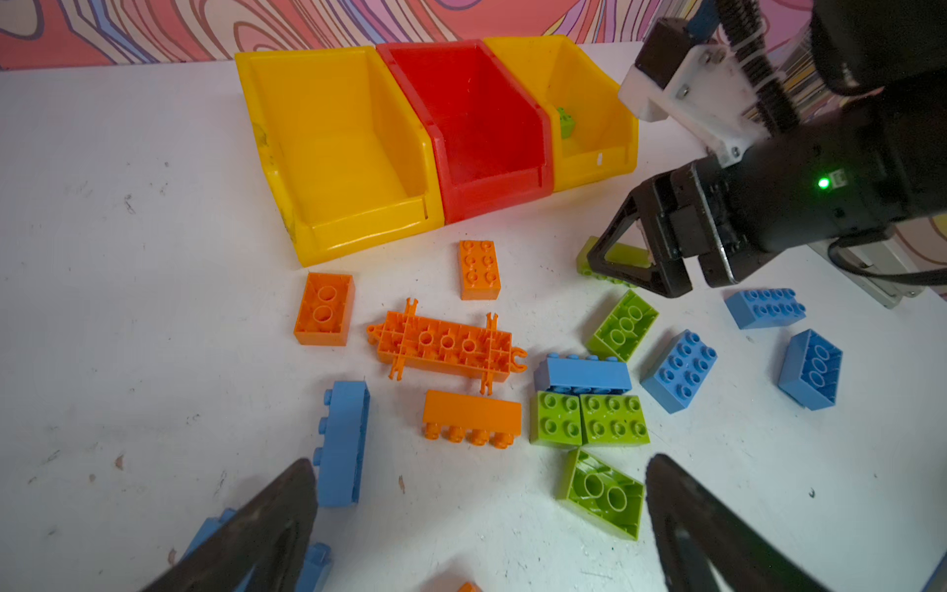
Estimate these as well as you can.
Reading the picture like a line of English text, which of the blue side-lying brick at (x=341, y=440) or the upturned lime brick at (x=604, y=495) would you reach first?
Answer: the blue side-lying brick
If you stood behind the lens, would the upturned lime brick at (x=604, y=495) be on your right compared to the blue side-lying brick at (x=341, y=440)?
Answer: yes
